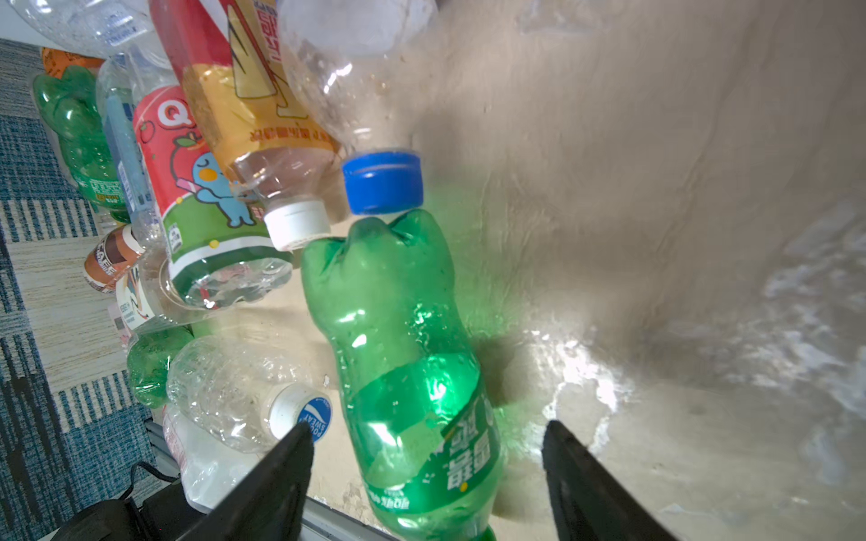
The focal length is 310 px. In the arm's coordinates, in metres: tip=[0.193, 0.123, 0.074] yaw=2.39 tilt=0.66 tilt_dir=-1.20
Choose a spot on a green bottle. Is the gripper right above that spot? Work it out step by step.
Green bottle: pixel (377, 277)
Spot straight below the gripper: (456, 407)
Offset right in the image ≈ -0.030 m
Offset up in the image ≈ 0.043 m
Image right, in the arm's axes = (cos(yaw), sin(yaw)) = (cos(2.39), sin(2.39)) = (-0.731, 0.683)
Image up, in the arm's axes = (-sin(yaw), cos(yaw)) = (-0.683, -0.731)
Move = offset right × image right + offset up × image up = -0.030 × (-0.731, 0.683) + 0.043 × (-0.683, -0.731) = (-0.007, -0.052) m
New position = tip + move = (0.193, 0.123) + (-0.007, -0.052) = (0.186, 0.071) m
Distance to move = √((-0.007)² + (-0.052)²) = 0.052 m
Lined up (within 0.02 m)? 0.052 ≥ 0.02, so no
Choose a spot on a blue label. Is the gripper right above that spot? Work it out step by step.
Blue label: pixel (317, 412)
Spot straight below the gripper: (456, 407)
Offset right in the image ≈ -0.103 m
Offset up in the image ≈ -0.050 m
Image right, in the arm's axes = (cos(yaw), sin(yaw)) = (cos(2.39), sin(2.39)) = (-0.731, 0.683)
Image up, in the arm's axes = (-sin(yaw), cos(yaw)) = (-0.683, -0.731)
Move = offset right × image right + offset up × image up = -0.103 × (-0.731, 0.683) + (-0.050) × (-0.683, -0.731) = (0.109, -0.034) m
New position = tip + move = (0.193, 0.123) + (0.109, -0.034) = (0.302, 0.089) m
Distance to move = √(0.109² + (-0.034)²) = 0.114 m
Lined up (within 0.02 m)? 0.114 ≥ 0.02, so no
